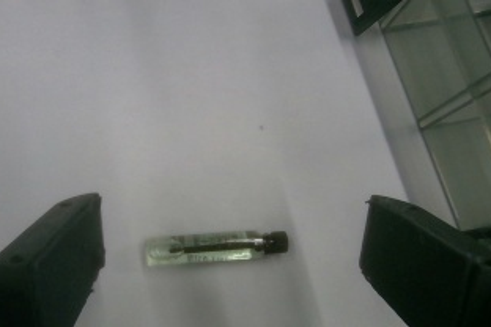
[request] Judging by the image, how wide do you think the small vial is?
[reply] Best guess: 0.010 m.
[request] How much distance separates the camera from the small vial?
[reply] It's about 0.126 m away.
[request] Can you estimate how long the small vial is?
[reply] Around 0.052 m, longest side.
